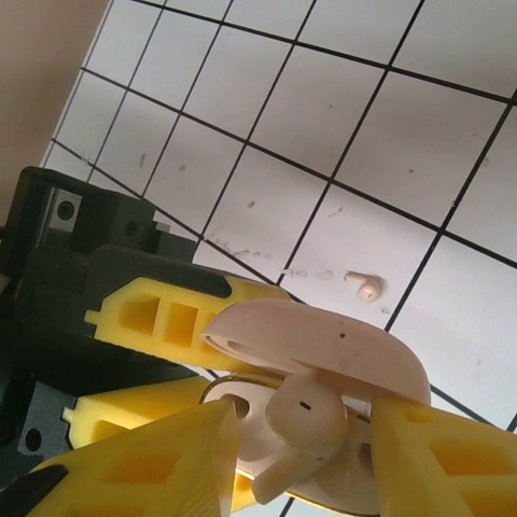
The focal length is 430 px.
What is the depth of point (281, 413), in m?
0.09
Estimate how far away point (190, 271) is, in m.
0.11
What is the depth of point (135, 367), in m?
0.15
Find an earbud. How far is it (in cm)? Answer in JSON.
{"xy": [306, 411], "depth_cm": 9.0}
